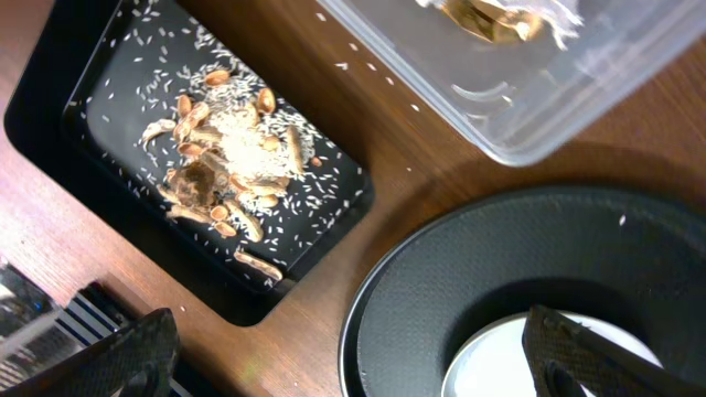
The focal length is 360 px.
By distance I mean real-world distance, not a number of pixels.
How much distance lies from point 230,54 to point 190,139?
0.081m

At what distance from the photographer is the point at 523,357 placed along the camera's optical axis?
0.321 m

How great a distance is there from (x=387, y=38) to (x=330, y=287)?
22.2cm

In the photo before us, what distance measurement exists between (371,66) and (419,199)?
11.4 cm

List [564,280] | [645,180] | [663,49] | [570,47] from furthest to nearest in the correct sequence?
[564,280], [645,180], [570,47], [663,49]

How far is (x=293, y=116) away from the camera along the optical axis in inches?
11.59

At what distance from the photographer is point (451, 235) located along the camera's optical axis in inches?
11.99

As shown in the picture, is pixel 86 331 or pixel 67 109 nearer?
pixel 67 109

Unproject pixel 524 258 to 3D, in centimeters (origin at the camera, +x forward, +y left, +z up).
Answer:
(30.2, -14.3, -5.0)

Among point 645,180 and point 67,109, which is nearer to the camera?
point 645,180

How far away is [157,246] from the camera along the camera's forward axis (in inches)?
12.70

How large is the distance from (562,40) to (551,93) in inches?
1.55

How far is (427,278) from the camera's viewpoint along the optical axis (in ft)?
1.050

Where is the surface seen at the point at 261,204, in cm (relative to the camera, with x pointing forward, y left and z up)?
(32.1, 8.3, -0.5)

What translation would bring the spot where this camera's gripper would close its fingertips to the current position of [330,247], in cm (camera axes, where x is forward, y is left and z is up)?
(21.2, 2.0, -0.7)

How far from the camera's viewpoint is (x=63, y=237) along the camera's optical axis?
1.204 feet

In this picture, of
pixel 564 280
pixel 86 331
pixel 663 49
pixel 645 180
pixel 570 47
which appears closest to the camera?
pixel 663 49

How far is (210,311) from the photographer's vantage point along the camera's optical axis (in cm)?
36.8

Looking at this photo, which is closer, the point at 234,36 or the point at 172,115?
the point at 234,36

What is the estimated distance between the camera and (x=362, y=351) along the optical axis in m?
0.352

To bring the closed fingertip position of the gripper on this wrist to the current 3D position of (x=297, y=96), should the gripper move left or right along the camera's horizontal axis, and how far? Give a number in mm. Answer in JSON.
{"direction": "left", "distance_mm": 46}

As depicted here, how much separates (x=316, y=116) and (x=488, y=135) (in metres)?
0.137

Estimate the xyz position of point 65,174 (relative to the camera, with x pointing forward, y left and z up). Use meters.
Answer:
(0.313, 0.255, 0.022)

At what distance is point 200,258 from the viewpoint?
0.340m

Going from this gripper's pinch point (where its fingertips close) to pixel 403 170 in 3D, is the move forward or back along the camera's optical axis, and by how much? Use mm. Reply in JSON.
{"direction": "forward", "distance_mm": 203}

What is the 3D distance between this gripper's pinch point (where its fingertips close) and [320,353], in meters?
0.299
